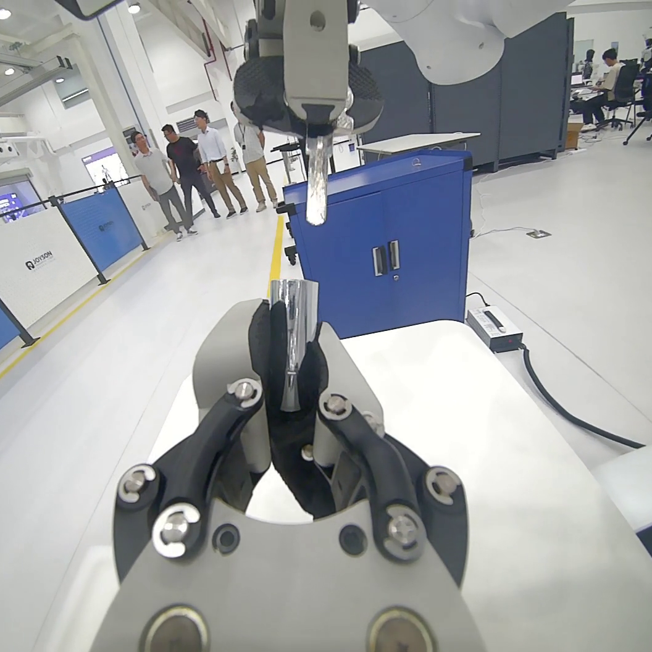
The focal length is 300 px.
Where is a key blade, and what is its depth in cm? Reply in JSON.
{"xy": [316, 185], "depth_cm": 11.2}
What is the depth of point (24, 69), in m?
3.76
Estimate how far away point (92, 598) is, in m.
0.30
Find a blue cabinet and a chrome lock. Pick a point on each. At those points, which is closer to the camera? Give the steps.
Blue cabinet: pixel (384, 235), depth: about 102.2 cm
Chrome lock: pixel (292, 346), depth: about 11.4 cm
Comparison: 11.4 < 102.2
Closer: chrome lock
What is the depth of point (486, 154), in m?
3.43
